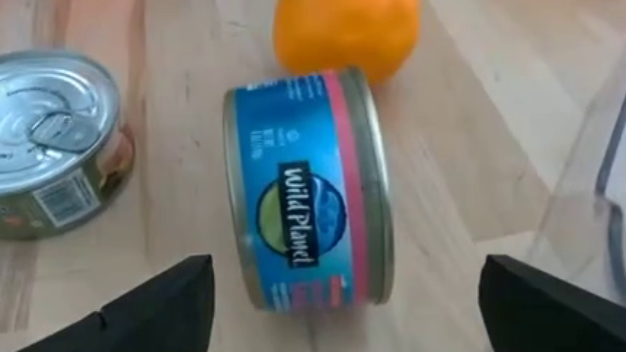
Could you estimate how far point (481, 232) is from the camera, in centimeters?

I'd estimate 21.0 cm.

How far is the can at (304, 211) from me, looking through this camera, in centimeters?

Depth: 13.2 cm.

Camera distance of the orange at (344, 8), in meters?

It's roughly 0.212 m from the lens.

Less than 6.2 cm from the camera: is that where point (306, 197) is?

No

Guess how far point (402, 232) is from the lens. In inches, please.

8.2 in or so.

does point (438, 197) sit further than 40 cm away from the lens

No

